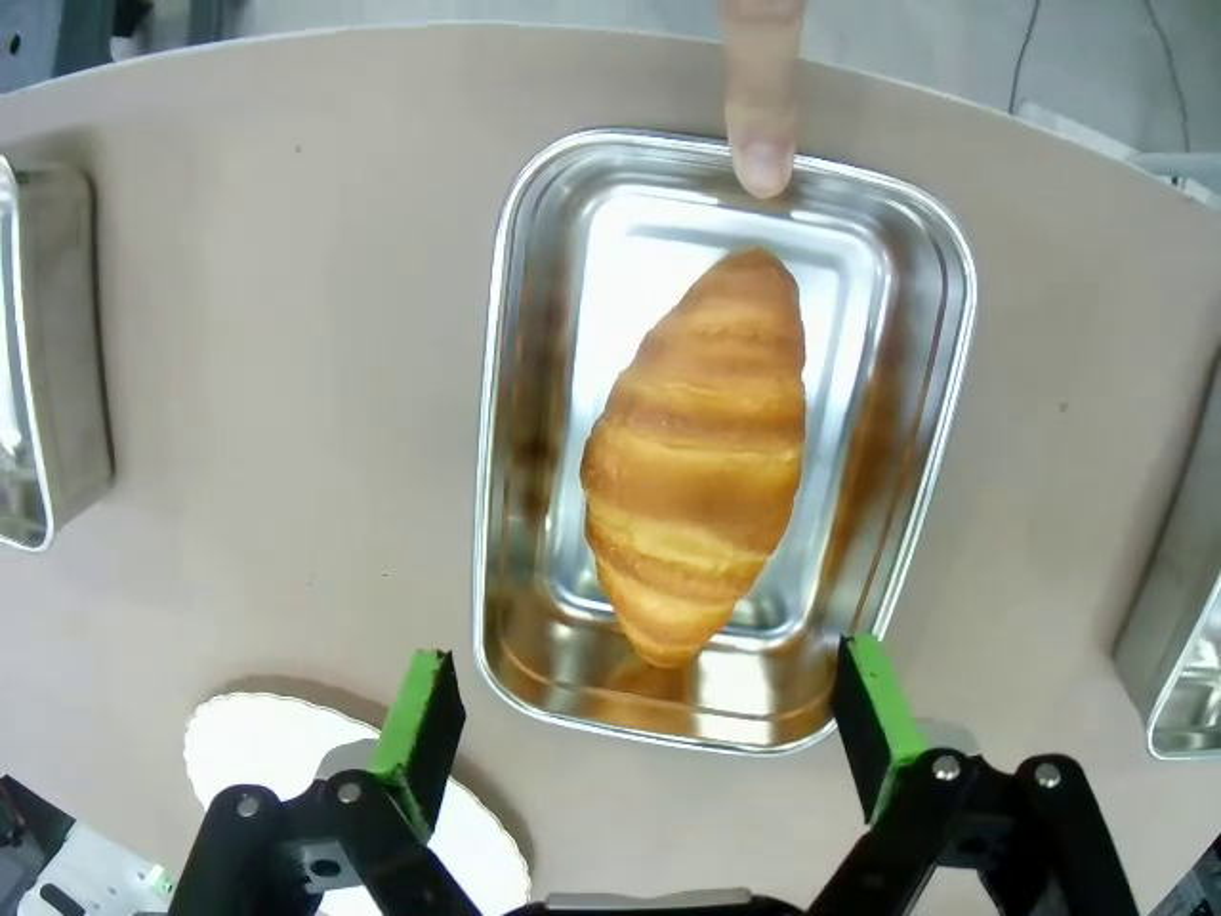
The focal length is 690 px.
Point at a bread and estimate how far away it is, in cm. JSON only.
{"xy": [697, 439], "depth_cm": 19.5}
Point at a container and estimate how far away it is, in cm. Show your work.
Location: (617, 218)
Edges: (481, 409), (934, 479)
Apparent size = sqrt((934 - 481)**2 + (479 - 409)**2) = 458 px
Physical size ~ 12.9 cm
Depth = focal length * physical size / apparent size = 690 * 12.9 / 458 = 19.4 cm
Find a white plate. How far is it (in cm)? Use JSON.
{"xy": [264, 739], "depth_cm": 32.3}
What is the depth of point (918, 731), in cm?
10.1
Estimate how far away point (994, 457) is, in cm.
22.8
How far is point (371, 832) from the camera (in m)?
0.086
